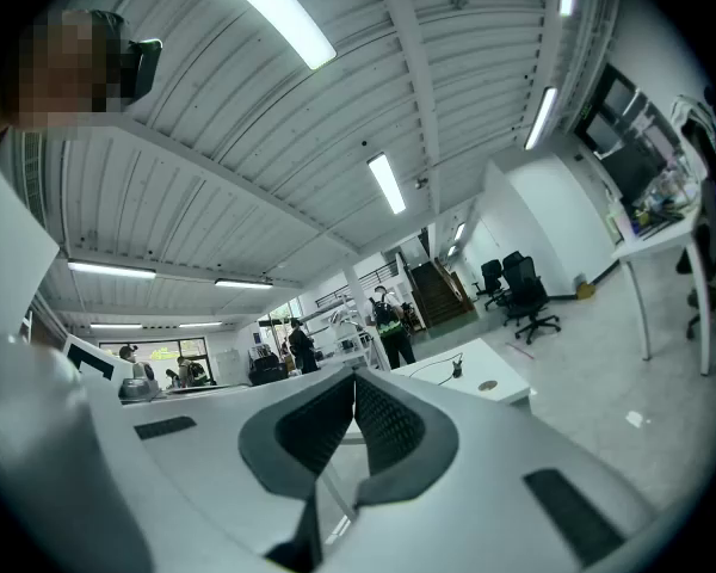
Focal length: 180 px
The camera's distance to the table at (495,368) comes out to 50 cm.
From the viewpoint of this photo, point (247,270) is 322 cm away.
Relative to the camera, point (264,236) is deeper than point (316,155) by 92 cm.
Comparing how far point (195,258) and point (191,203) are from the camera, the nearer is point (191,203).
From the viewpoint of this photo, point (217,314) is 395 cm away.
Point (245,131) is at a depth of 111 cm.
From point (217,314) to the table at (495,368) it is 539 cm.
In the real scene, point (195,258) and point (247,270) are separated by 107 cm, point to point.
